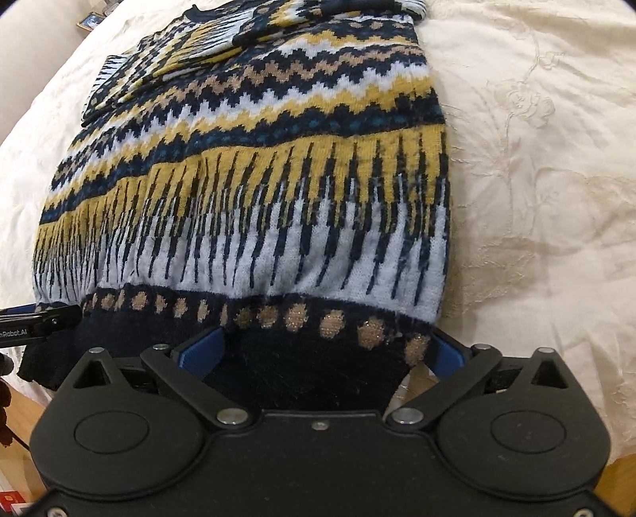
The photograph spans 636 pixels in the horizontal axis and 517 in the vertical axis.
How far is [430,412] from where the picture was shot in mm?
57

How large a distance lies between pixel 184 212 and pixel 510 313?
0.183 metres

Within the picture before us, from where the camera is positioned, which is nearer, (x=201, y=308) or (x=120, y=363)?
(x=120, y=363)

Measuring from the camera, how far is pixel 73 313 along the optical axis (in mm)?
171

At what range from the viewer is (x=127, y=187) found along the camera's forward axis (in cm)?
18.5

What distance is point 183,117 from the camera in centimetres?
18.1

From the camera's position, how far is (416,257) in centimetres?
12.3

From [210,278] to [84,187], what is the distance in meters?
0.191

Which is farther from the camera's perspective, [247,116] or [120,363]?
[247,116]

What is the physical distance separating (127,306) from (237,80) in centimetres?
17.0

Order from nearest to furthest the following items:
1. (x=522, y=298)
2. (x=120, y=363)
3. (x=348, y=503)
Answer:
1. (x=348, y=503)
2. (x=120, y=363)
3. (x=522, y=298)

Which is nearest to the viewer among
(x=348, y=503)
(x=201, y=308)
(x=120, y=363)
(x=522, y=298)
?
(x=348, y=503)

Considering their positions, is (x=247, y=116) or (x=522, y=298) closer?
(x=522, y=298)

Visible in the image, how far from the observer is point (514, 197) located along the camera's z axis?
0.125m

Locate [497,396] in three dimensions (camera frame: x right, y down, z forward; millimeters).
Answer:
(43, 32, 57)

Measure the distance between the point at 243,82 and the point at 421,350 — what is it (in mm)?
197

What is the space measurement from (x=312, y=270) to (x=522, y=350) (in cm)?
10.7

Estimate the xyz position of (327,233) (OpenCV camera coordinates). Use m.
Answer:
(0.003, -0.015, 0.133)

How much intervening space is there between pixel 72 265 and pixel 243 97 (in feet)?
0.658

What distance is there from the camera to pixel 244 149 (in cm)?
15.9

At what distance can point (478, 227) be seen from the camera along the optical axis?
12.7 centimetres

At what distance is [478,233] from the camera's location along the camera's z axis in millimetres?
126

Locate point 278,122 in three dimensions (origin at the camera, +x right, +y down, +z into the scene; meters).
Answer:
(-0.025, -0.085, 0.157)
